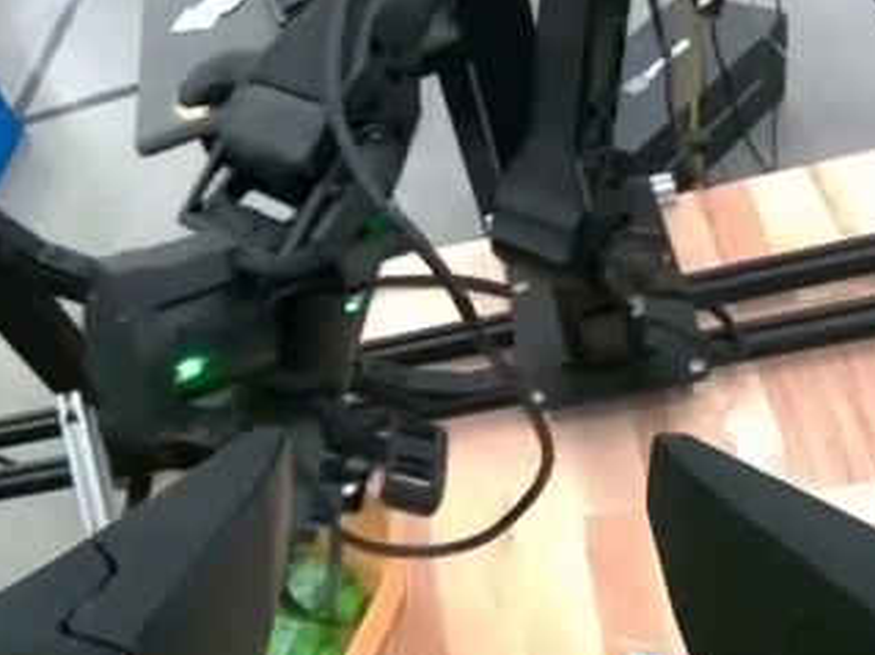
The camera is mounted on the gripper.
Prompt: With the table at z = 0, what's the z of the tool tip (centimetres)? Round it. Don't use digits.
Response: forty-two centimetres

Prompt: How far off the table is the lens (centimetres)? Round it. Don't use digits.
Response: fifty-two centimetres

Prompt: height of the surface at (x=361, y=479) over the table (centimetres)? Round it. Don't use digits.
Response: thirteen centimetres

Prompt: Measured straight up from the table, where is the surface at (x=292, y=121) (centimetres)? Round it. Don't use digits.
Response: thirty-two centimetres

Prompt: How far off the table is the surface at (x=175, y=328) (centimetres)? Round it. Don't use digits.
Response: twenty-nine centimetres

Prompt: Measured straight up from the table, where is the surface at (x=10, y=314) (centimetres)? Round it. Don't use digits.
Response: eighteen centimetres

